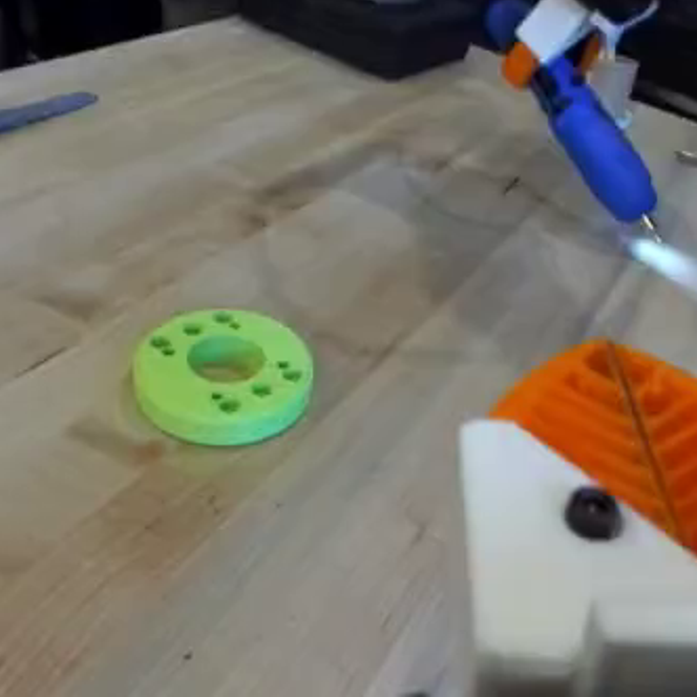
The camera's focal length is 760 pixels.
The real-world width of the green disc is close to 0.085 m.
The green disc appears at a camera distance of 0.406 m.
